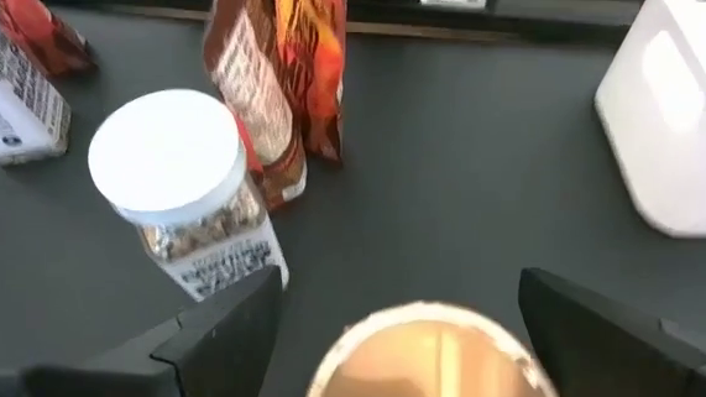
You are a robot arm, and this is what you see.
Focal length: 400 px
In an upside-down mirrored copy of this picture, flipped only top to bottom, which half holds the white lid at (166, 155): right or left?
left
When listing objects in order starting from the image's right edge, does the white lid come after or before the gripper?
after
